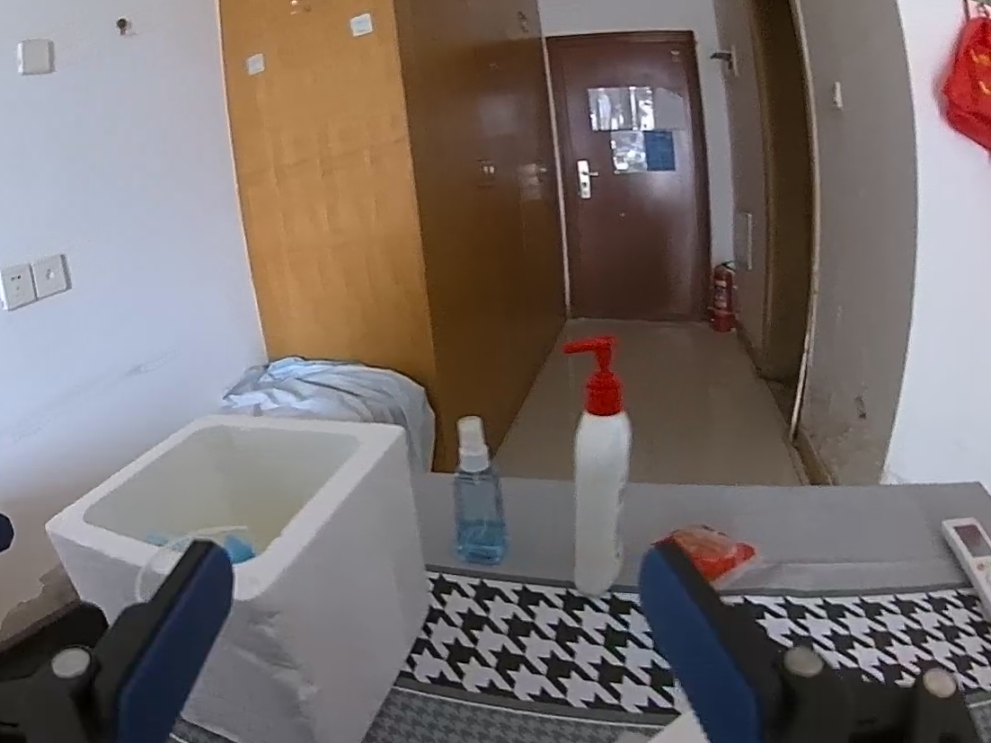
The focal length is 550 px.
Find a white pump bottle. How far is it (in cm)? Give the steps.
Pixel: (601, 494)
Opposite edges: (573, 466), (629, 464)
Apparent size = sqrt((629 - 573)^2 + (466 - 464)^2) = 56 px
True size: about 4.0 cm
Depth = focal length * true size / apparent size = 550 * 4.0 / 56 = 39.3 cm
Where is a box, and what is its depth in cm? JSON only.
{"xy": [300, 647], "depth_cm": 23.8}
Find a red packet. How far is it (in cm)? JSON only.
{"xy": [713, 552], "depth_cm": 38.6}
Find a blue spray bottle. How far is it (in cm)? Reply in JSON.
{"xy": [480, 503], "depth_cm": 44.6}
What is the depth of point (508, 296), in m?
2.282
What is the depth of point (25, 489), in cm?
95.3
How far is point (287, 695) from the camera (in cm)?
23.8
